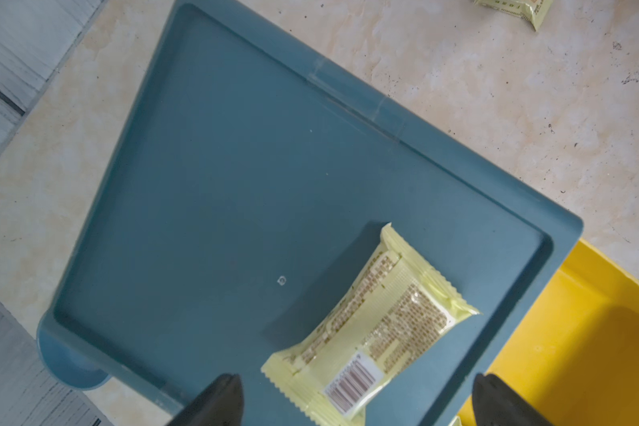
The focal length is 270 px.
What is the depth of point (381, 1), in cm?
31.2
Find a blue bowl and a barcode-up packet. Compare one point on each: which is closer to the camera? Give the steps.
Blue bowl: pixel (69, 366), depth ≈ 37.6 cm
Barcode-up packet: pixel (400, 308), depth ≈ 11.3 cm
Compare the depths: 11.3 < 37.6
Closer: barcode-up packet
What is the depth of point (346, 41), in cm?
32.0
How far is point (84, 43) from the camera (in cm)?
35.0
